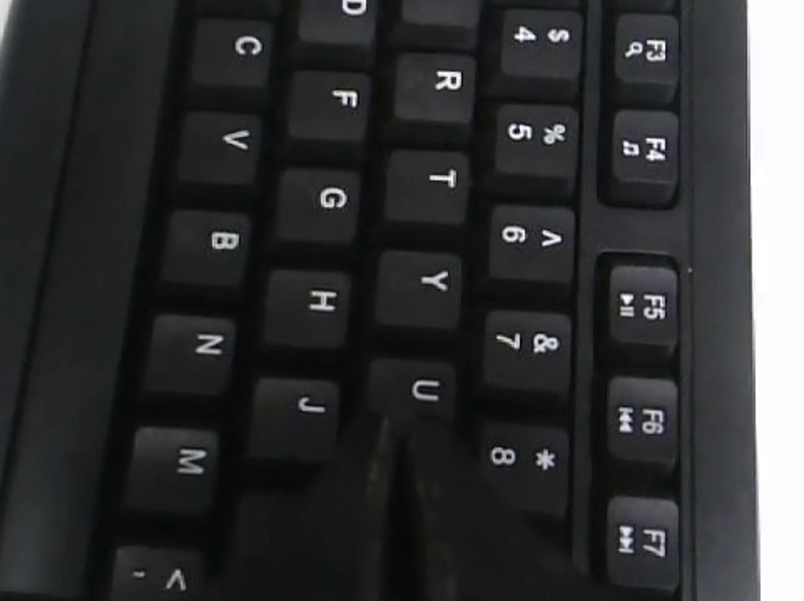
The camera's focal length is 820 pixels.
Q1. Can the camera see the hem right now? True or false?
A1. False.

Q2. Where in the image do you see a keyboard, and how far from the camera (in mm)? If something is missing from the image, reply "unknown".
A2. column 341, row 119, 150 mm

